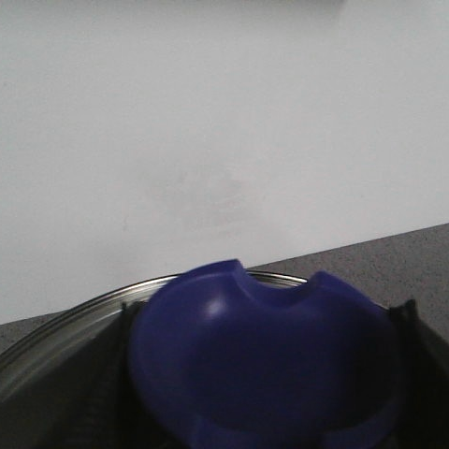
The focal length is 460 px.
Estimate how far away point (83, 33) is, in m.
0.298
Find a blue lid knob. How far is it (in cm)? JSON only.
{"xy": [243, 364], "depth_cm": 10.5}
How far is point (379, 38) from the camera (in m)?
0.406
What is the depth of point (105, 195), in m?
0.357
